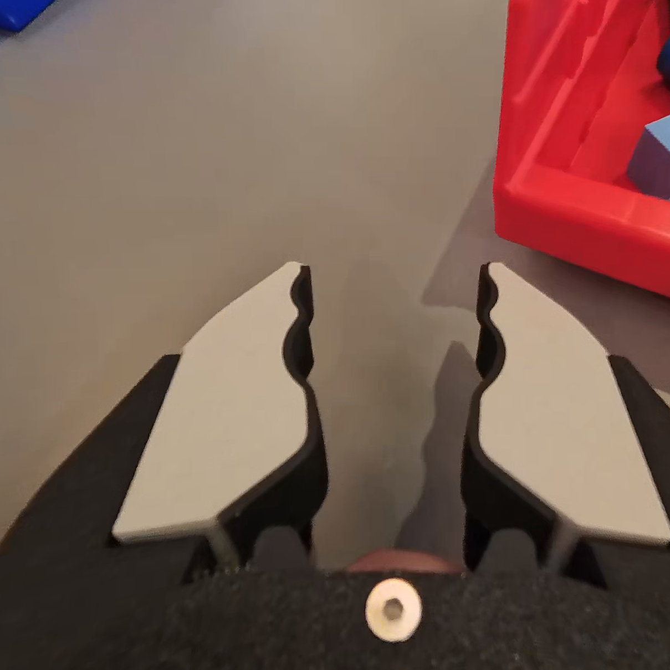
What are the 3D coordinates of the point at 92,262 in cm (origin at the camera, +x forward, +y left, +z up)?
(24.3, 11.9, 3.8)

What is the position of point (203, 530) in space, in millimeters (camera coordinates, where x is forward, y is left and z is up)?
(66, 17, -26)

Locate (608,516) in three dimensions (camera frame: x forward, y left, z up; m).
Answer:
(0.060, -0.039, -0.025)

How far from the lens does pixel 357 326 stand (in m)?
0.186

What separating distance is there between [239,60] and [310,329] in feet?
0.648

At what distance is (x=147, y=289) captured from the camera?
226mm

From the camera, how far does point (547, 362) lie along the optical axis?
0.085 meters

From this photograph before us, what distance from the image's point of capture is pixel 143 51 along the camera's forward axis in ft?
1.018

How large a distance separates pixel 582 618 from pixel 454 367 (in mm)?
122

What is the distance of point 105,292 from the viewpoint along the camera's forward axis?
233 mm

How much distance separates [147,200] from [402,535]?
0.209 m

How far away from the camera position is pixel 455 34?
0.775ft

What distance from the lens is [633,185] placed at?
0.548 ft

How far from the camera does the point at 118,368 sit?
21.3 cm

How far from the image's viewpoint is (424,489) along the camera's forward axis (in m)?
0.154
